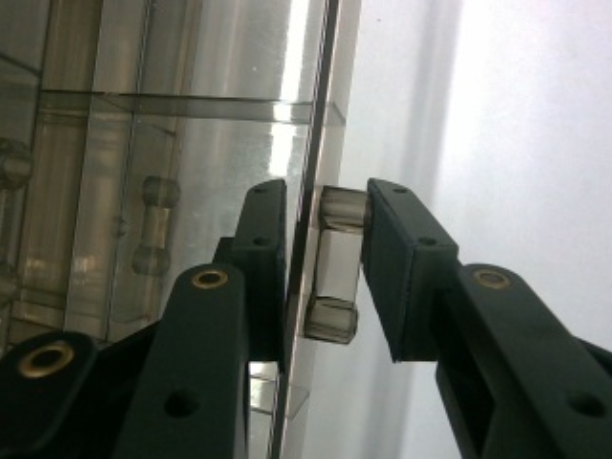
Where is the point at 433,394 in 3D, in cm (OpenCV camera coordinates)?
(4.6, 6.0, 15.2)

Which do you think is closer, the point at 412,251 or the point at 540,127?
the point at 412,251

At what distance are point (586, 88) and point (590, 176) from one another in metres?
0.030

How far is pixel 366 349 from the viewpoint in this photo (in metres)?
0.156

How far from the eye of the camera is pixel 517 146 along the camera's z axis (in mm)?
146

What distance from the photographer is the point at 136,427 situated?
0.047 metres

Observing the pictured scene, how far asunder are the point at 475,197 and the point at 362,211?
6.4cm

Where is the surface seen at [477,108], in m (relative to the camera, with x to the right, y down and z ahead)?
(0.061, -0.043, 0.149)

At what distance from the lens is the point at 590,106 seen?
5.61 inches

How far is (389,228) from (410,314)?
0.062 feet

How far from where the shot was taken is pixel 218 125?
0.164 metres

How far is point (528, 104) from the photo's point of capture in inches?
5.74

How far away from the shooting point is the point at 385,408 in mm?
155

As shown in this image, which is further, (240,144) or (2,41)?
(240,144)

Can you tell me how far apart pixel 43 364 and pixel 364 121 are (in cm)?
12.8

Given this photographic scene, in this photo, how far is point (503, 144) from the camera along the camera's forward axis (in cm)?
14.7

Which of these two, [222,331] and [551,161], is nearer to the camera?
[222,331]
